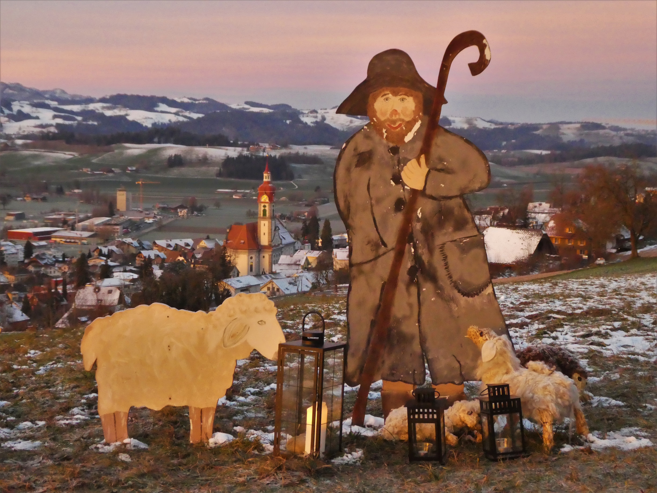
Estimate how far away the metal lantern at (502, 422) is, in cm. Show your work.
Opposite edges: (498, 383), (505, 458)
True size ≈ 30.4 cm
Size in the image = √((505 − 498)² + (458 − 383)²) = 75 px
Focal length ≈ 1080 px
Distance = focal length × true size / size in the image = 1080 × 30.4 / 75 = 437.8 cm
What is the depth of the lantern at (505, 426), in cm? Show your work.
Opposite edges: (498, 383), (505, 458)
True size ≈ 30.5 cm
Size in the image = √((505 − 498)² + (458 − 383)²) = 75 px
Distance = focal length × true size / size in the image = 1080 × 30.5 / 75 = 439.2 cm
